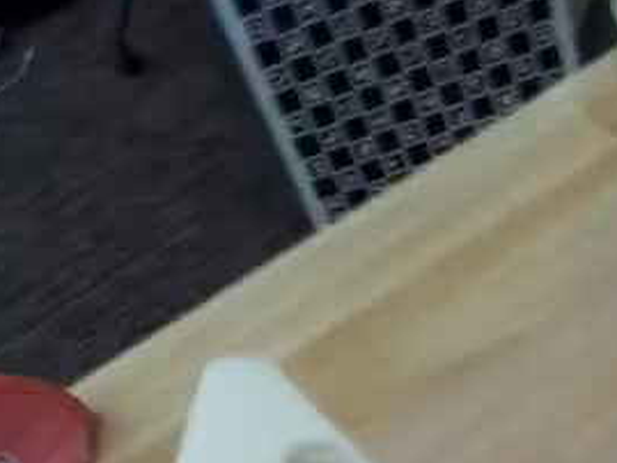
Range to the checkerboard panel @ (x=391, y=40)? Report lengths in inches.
65.2 inches

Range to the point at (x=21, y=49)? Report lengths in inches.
122.5 inches

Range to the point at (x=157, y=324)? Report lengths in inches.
81.4 inches

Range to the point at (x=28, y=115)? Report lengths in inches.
111.5 inches

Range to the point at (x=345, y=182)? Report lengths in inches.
72.6 inches

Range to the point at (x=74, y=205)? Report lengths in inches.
96.8 inches

